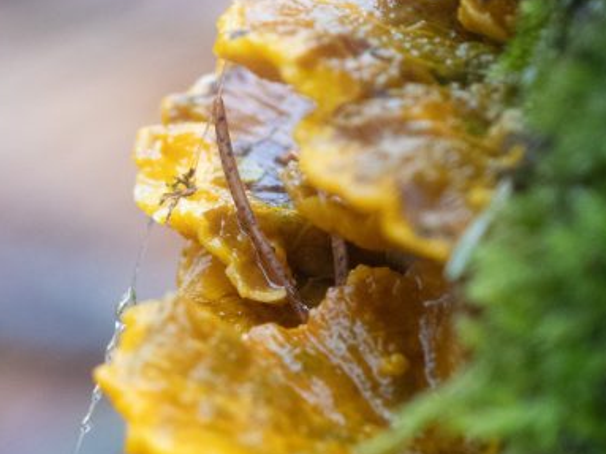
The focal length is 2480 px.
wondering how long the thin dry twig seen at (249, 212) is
0.5 in
